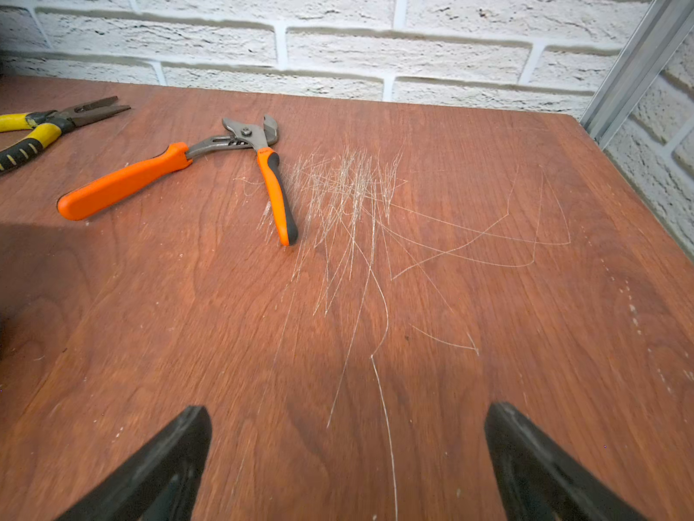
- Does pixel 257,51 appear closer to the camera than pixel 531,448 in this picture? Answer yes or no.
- no
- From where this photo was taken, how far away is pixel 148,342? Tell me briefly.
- About 6.9 in from the camera.
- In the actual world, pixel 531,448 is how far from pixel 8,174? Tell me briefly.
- The distance is about 16.2 in.
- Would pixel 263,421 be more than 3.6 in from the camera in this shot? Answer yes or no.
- yes
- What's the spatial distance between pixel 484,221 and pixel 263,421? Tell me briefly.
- It comes to 8.4 in.
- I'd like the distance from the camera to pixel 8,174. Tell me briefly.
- Somewhere near 10.3 in.
